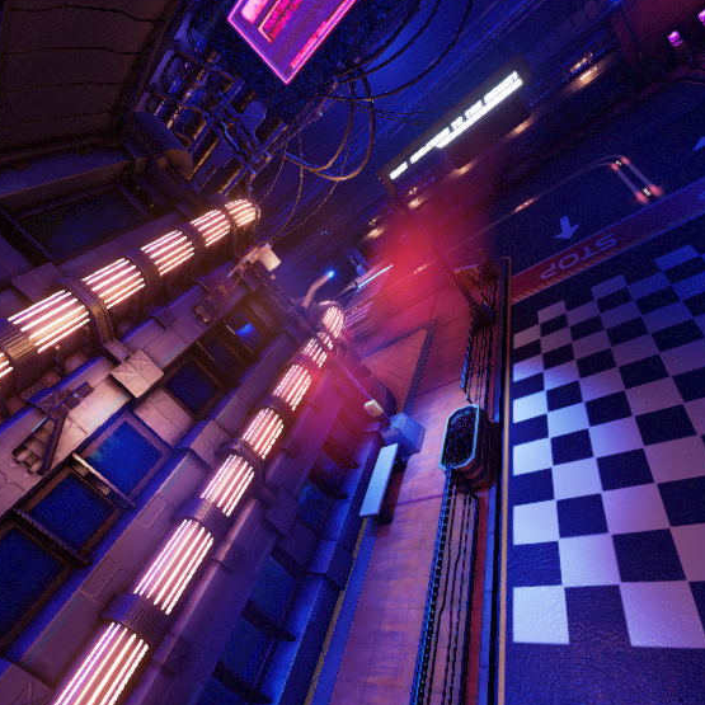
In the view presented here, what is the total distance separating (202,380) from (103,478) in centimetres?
357

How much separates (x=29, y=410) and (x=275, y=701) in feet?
24.5

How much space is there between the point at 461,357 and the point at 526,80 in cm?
898

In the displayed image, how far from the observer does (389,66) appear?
42.8 meters

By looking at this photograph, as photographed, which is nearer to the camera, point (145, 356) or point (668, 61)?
point (145, 356)

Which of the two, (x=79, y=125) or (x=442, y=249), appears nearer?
(x=79, y=125)

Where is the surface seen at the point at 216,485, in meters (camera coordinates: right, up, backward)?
(-2.80, -2.72, -8.25)

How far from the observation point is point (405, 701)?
7436 mm

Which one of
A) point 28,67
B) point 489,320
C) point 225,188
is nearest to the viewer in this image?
point 28,67

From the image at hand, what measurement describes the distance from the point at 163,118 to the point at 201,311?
1143 cm

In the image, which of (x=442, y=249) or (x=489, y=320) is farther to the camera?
(x=442, y=249)

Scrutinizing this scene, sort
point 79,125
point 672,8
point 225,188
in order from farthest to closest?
point 672,8 → point 225,188 → point 79,125

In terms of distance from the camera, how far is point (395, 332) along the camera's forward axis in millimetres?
22774

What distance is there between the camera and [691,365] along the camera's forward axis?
9.29 metres

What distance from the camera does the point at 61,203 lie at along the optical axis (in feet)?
30.9

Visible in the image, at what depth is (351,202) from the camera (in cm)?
3965

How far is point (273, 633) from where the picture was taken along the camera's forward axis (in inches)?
364

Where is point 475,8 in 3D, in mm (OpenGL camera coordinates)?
(13146, 37033, -43722)

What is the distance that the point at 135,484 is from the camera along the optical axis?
8.45m

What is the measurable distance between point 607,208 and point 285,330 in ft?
49.8

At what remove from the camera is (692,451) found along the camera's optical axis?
7.85 metres

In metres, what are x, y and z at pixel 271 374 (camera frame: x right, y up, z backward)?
(-2.36, -0.61, -11.59)

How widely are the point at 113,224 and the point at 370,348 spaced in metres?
15.2
